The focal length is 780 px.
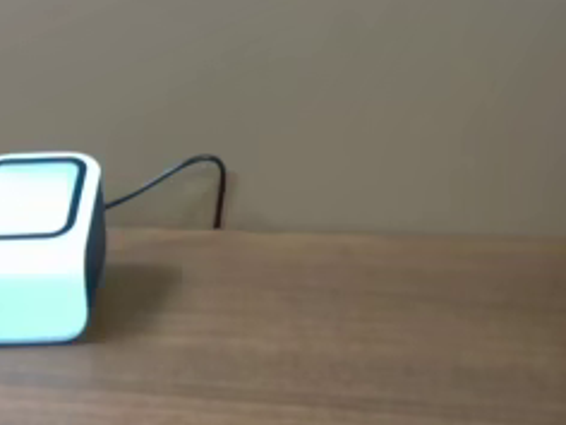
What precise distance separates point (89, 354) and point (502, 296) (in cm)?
27.6

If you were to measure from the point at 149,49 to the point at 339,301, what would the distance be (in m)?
0.24

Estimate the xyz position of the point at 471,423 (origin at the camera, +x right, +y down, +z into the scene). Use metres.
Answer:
(0.099, 0.112, 0.404)

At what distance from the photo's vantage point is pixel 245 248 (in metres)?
0.61

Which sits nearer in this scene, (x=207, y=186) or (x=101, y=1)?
(x=101, y=1)

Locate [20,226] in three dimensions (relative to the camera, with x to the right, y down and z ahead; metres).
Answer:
(-0.164, 0.009, 0.489)

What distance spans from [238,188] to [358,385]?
24.3 centimetres

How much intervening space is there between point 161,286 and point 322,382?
0.17 m

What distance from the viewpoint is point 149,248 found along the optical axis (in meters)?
0.61

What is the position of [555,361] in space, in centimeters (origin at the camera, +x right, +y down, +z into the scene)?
(16.2, 8.8, 45.5)

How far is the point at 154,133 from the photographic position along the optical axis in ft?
2.05

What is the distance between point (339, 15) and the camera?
57.1 centimetres

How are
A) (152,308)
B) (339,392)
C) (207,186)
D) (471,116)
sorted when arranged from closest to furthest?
(339,392) < (152,308) < (471,116) < (207,186)

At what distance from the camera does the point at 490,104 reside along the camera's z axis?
1.910ft

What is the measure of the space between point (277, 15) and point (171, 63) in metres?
0.09

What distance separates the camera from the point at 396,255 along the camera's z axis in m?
0.59

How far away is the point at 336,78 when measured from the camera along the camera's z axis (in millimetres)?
589

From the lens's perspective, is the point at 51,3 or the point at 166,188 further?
the point at 166,188

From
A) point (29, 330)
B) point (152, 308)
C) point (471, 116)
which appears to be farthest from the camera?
point (471, 116)

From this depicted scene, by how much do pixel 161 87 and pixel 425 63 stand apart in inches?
7.93

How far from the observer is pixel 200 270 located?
0.58 metres

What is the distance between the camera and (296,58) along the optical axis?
1.928ft

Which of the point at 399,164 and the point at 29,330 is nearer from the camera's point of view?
the point at 29,330
